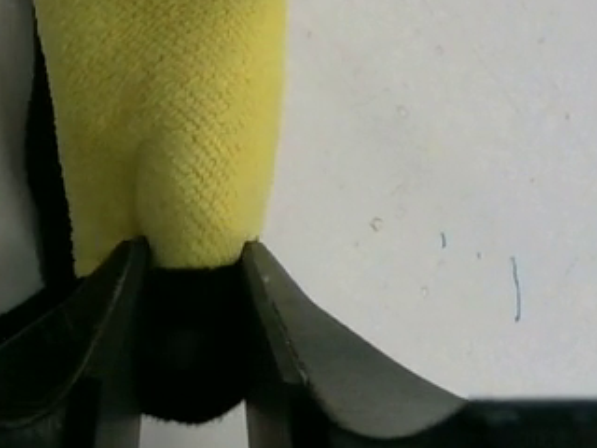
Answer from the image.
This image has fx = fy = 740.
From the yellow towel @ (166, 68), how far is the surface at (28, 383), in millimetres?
76 millimetres

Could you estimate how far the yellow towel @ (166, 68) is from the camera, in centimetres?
13.6 centimetres

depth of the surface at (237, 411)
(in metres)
0.206 metres

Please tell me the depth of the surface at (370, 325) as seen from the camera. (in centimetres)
23.4 centimetres

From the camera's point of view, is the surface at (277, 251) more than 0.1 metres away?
yes

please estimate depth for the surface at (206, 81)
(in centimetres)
13.8 centimetres

